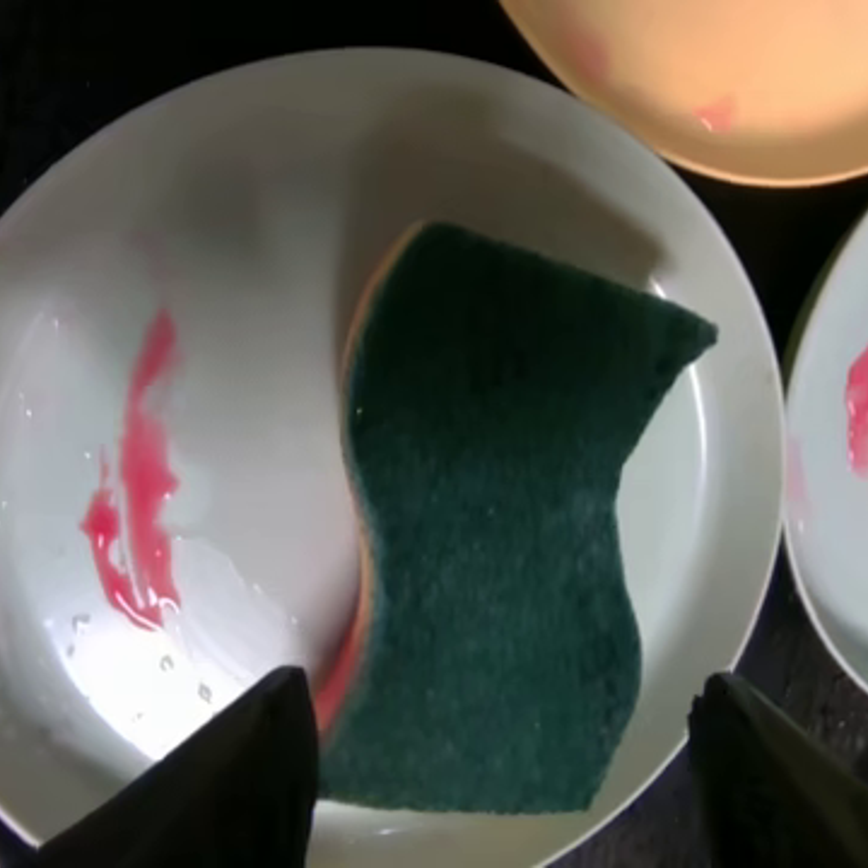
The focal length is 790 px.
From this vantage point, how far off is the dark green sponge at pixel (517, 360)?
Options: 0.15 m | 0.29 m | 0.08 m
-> 0.15 m
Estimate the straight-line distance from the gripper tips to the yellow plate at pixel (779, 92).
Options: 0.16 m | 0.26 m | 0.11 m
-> 0.16 m
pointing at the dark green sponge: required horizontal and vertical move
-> right by 0.00 m; up by 0.02 m
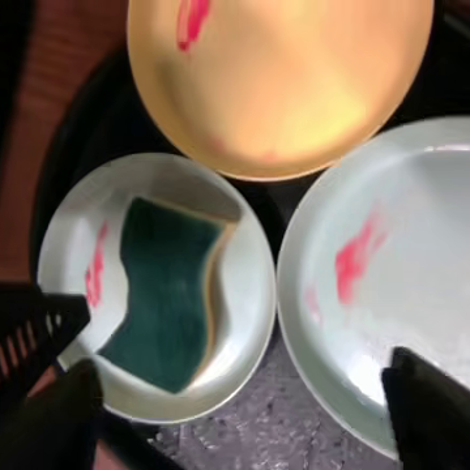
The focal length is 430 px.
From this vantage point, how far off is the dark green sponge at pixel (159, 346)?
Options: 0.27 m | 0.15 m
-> 0.27 m
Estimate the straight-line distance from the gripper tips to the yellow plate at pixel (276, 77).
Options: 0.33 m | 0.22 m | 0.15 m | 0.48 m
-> 0.22 m
